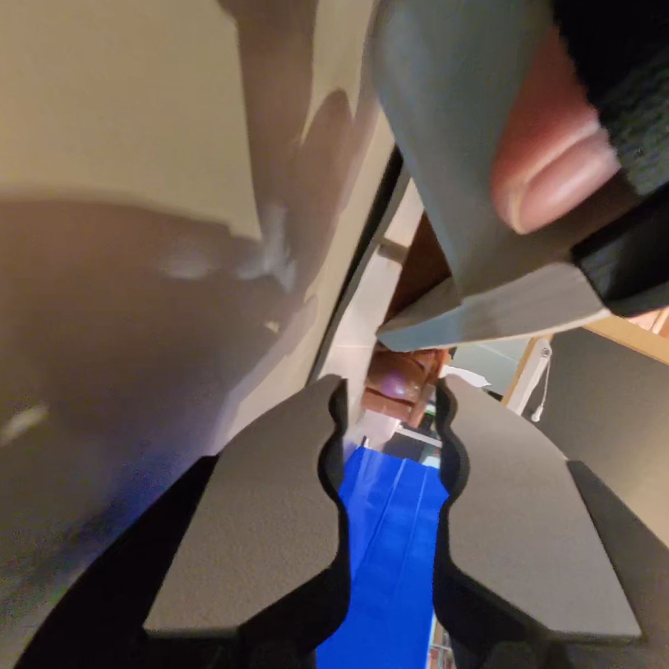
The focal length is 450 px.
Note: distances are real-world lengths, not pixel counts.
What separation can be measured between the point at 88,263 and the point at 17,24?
27 mm

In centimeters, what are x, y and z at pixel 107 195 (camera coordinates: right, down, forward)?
(-3.0, -1.8, 7.2)

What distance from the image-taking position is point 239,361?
0.427 feet

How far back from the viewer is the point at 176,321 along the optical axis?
0.316 ft

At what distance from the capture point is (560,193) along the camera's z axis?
0.223ft

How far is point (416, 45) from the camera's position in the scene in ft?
0.245

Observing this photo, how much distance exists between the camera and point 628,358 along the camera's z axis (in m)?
0.549

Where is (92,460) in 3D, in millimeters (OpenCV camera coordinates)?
(-43, 24, 86)

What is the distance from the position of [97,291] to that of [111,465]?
3.7 cm

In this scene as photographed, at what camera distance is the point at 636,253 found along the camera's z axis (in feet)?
0.217

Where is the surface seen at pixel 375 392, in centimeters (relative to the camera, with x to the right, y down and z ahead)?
(1.4, 1.9, 13.7)

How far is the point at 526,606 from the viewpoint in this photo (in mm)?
57

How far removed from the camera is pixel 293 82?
0.107 m

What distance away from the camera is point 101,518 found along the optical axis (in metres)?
0.094
